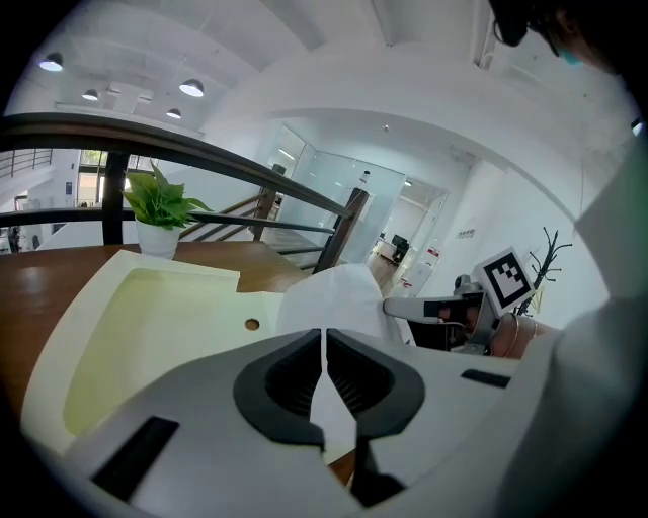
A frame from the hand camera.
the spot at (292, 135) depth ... 313 centimeters
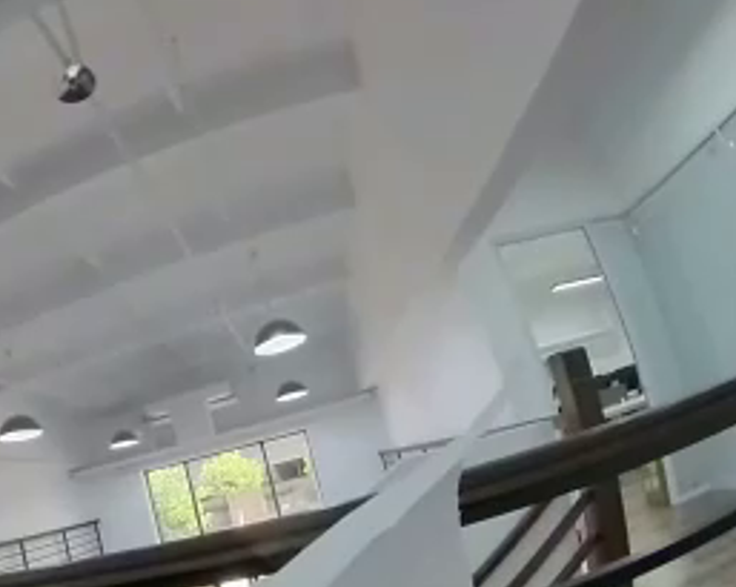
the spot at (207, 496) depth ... 467 centimeters
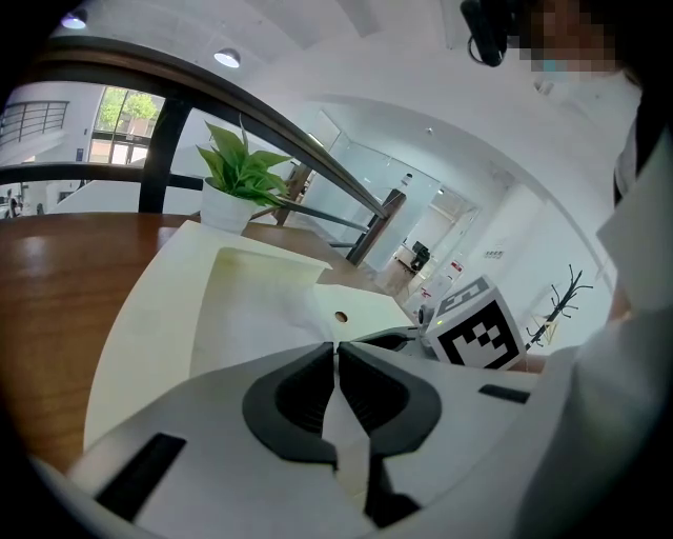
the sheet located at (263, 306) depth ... 20 centimeters
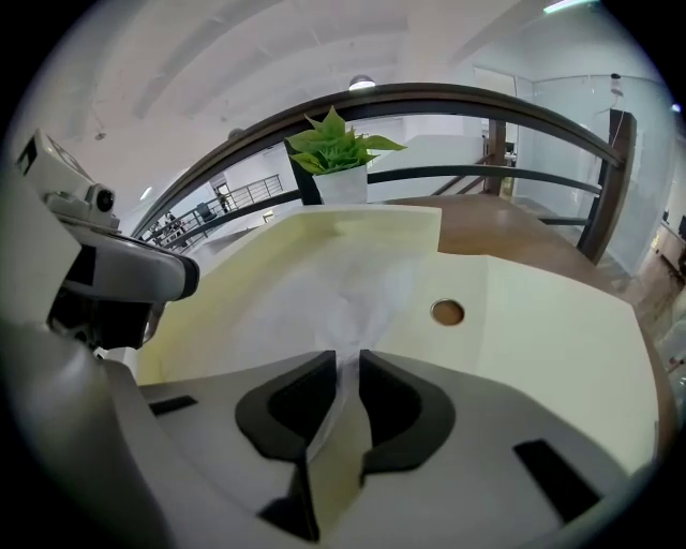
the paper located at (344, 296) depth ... 16 centimeters
